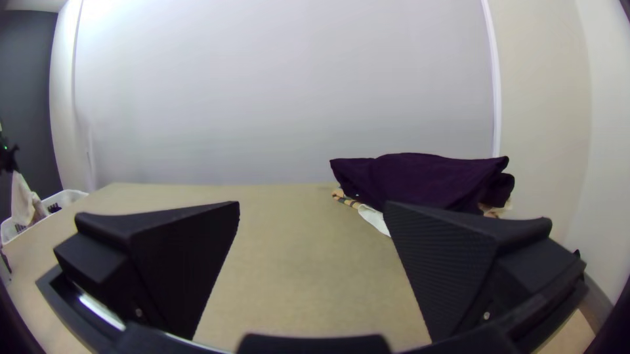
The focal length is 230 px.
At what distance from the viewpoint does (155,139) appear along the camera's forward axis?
0.691m

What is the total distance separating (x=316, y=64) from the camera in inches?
23.68

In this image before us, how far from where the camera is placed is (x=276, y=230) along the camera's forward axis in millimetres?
363

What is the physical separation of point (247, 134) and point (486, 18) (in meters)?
0.915

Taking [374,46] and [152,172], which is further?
[152,172]

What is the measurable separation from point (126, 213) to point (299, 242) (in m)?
0.462

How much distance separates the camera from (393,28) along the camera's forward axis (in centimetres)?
55.9

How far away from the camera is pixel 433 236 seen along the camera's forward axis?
0.064 m

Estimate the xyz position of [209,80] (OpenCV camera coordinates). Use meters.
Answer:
(-0.334, -0.221, 0.632)

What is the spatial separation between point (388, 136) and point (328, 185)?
0.234m

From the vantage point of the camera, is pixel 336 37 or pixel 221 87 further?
pixel 221 87

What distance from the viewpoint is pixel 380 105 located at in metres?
0.613

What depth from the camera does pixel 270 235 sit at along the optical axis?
13.75 inches

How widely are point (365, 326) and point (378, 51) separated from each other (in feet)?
2.060

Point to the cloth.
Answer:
[23,199]

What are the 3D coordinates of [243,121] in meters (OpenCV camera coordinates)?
(-0.218, -0.087, 0.653)

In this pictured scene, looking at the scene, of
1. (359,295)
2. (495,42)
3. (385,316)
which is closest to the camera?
(385,316)

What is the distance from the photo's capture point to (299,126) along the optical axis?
644 mm
